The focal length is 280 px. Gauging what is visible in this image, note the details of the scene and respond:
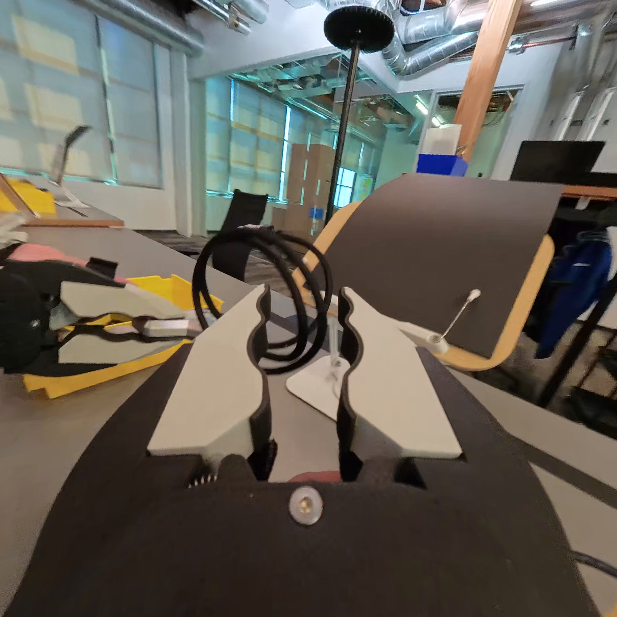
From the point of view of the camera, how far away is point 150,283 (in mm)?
624

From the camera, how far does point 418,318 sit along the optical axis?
0.38 metres

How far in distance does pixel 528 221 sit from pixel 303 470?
18.40 inches

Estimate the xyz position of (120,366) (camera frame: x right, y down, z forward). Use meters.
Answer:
(-0.306, 0.096, 0.441)

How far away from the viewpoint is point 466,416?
0.07 m

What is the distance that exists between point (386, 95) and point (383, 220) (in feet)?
15.30

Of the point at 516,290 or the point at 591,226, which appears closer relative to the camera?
the point at 516,290

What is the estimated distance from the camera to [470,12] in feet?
7.57

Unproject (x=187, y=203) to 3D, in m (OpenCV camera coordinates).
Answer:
(-2.183, -1.872, 4.990)

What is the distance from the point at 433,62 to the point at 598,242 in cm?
281.3

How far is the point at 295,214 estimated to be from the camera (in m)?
4.30

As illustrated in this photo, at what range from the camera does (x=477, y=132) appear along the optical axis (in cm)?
231.5

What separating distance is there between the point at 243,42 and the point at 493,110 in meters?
3.23

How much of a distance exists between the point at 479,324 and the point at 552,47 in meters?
4.22

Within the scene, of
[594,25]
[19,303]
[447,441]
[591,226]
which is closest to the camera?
[447,441]

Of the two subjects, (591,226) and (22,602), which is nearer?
(22,602)

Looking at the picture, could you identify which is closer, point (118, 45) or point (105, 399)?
point (105, 399)

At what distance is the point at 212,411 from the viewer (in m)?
0.07

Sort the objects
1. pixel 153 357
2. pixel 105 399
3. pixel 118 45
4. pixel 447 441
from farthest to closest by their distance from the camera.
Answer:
pixel 118 45, pixel 153 357, pixel 105 399, pixel 447 441

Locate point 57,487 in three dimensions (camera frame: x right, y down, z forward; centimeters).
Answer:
(-26.5, 18.9, 28.2)

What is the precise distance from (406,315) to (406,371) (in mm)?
317

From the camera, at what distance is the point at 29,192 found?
1.50 meters

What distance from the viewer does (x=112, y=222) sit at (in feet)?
5.41
